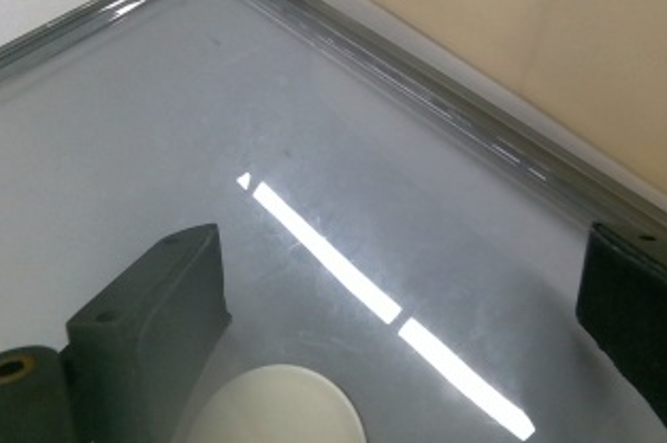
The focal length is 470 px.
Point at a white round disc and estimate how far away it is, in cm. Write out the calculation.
Location: (278, 431)
Endpoints: (194, 420), (359, 420)
Span in pixels = 359 - 194 = 165 px
Real span ≈ 3.4 cm
Depth = focal length × real span / span in pixels = 470 × 3.4 / 165 = 9.7 cm
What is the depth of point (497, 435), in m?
0.094
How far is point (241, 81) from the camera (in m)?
0.144
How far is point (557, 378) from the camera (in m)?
0.099
